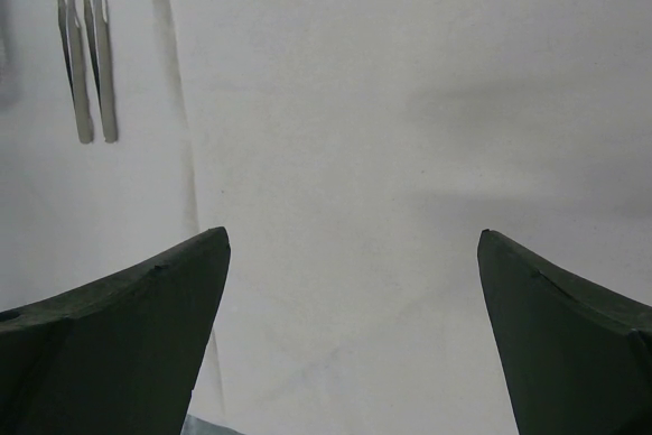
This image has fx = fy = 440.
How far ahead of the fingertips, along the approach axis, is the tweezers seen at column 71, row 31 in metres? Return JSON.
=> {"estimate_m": 0.201}
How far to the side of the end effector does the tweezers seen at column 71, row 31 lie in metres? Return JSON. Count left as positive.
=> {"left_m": 0.208}
